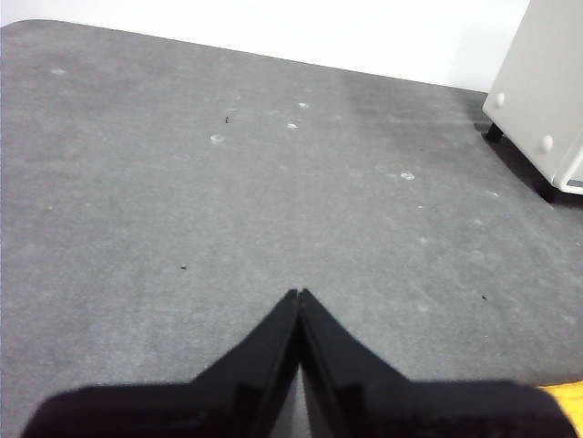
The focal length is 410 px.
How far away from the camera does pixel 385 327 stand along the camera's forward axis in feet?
0.88

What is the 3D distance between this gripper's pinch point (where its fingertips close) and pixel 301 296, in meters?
0.007

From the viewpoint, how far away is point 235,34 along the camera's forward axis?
68.0cm

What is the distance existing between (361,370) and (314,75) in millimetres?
632

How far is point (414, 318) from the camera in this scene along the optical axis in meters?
0.28

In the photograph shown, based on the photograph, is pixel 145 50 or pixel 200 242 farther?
pixel 145 50

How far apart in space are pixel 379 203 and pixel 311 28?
41.8 cm

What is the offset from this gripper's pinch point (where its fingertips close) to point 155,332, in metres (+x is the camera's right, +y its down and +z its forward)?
(-0.082, 0.035, 0.113)

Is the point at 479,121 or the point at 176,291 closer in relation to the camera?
the point at 176,291

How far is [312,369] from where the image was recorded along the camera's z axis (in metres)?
0.10

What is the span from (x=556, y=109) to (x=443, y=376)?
1.067 feet

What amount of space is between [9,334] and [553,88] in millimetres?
511

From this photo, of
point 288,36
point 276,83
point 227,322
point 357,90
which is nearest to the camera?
point 227,322

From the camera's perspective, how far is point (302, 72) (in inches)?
26.02

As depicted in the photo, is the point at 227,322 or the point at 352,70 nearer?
the point at 227,322

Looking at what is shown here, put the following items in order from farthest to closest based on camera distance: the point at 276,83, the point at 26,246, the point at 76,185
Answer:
1. the point at 276,83
2. the point at 76,185
3. the point at 26,246

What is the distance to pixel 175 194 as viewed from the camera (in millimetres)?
343

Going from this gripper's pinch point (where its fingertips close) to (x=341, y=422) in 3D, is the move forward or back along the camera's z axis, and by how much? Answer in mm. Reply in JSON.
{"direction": "back", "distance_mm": 56}

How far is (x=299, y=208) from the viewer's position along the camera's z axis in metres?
0.36

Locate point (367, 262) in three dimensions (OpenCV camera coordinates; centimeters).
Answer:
(5.3, 3.3, 31.7)

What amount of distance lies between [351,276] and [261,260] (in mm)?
66

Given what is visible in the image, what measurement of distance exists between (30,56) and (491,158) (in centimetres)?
58.8

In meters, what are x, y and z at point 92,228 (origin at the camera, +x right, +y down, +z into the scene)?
(-0.146, 0.006, 0.294)

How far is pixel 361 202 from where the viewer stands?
15.12 inches

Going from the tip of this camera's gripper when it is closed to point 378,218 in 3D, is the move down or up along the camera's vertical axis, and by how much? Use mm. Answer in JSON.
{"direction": "up", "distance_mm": 30}

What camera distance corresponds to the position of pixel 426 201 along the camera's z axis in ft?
1.33

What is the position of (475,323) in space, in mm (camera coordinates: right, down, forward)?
(121, 71, 285)
